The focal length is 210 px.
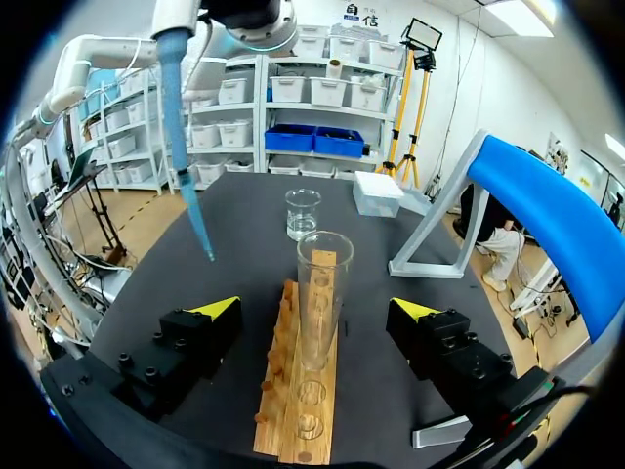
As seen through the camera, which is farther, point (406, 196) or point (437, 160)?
point (437, 160)

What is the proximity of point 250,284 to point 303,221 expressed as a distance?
0.14m

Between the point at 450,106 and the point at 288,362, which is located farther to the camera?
the point at 450,106

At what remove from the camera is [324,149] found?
1.64 m

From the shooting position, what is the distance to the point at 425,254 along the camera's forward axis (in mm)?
387

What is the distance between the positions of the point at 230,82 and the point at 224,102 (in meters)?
0.20

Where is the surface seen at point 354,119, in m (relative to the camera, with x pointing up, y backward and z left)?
(1.177, -1.994, -0.415)

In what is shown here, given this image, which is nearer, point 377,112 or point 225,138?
point 377,112

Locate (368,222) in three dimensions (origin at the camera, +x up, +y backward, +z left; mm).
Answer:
(14, -466, -120)

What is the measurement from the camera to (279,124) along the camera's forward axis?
6.592 ft

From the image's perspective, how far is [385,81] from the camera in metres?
1.58

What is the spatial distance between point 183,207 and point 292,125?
145.0 centimetres

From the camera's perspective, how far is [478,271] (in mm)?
1425

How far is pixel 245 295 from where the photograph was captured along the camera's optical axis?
11.08 inches

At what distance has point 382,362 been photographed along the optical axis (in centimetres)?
21.0

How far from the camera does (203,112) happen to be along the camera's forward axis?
1895 millimetres

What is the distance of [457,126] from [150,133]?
378.8cm
